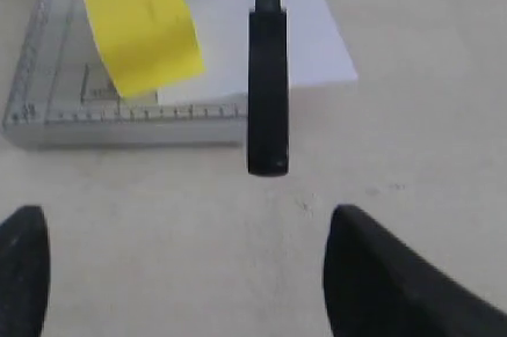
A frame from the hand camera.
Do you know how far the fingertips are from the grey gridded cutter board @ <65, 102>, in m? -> 0.287
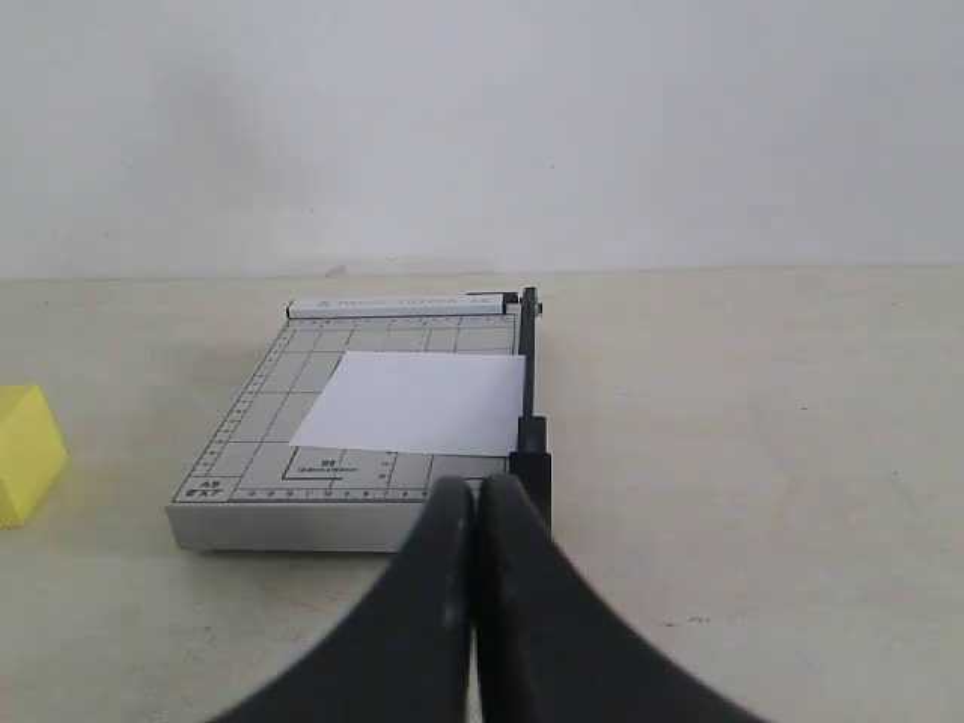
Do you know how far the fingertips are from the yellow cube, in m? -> 0.419
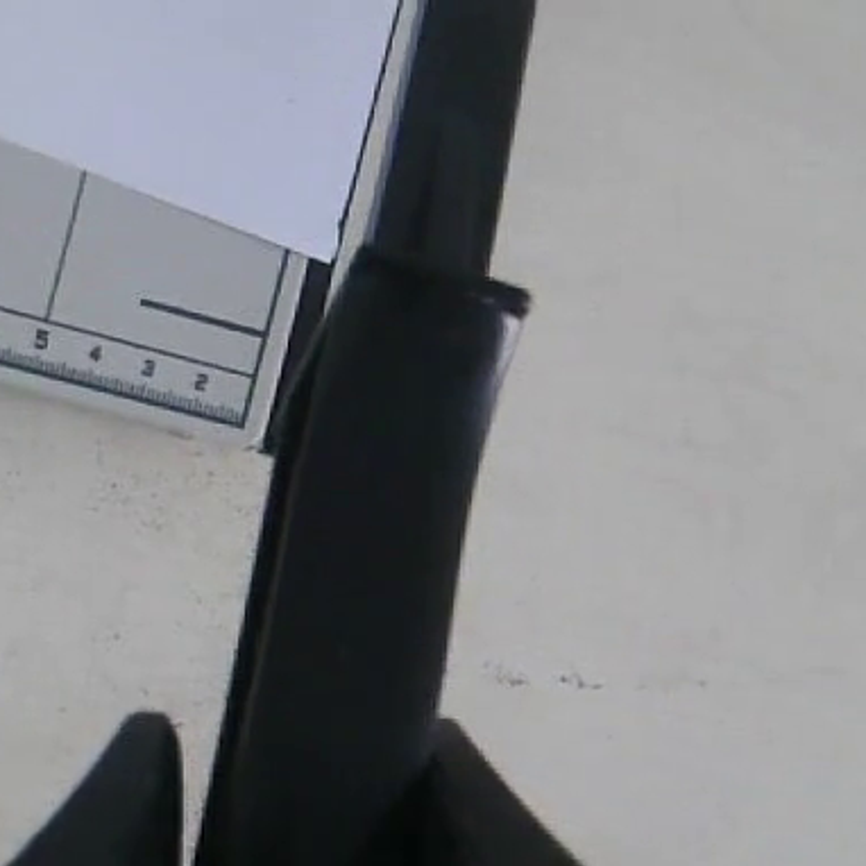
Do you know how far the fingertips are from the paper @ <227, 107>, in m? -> 0.139
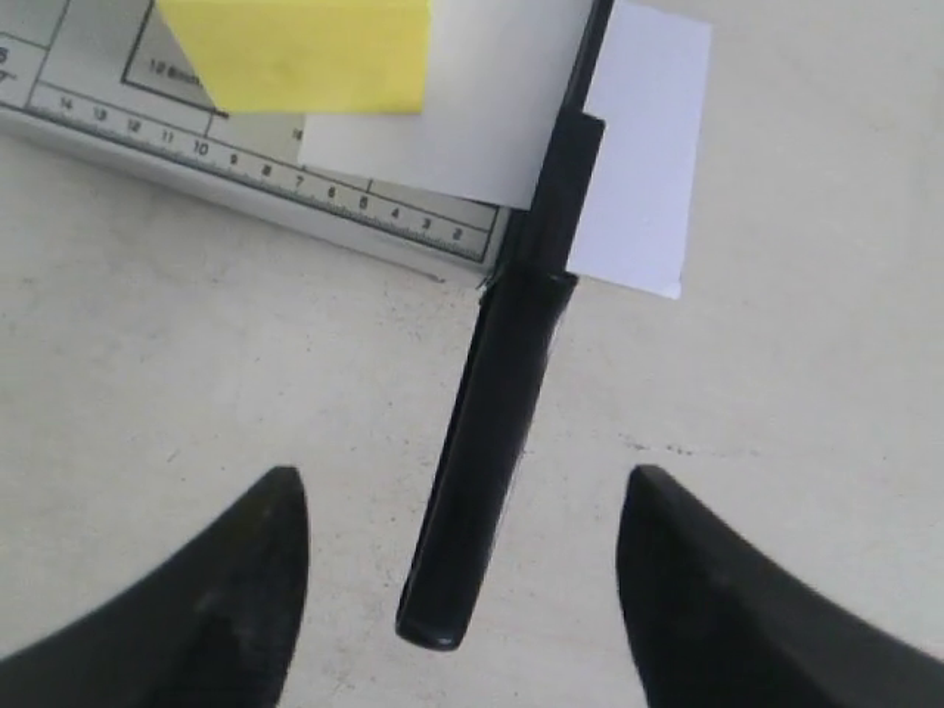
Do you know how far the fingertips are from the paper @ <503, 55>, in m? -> 0.160
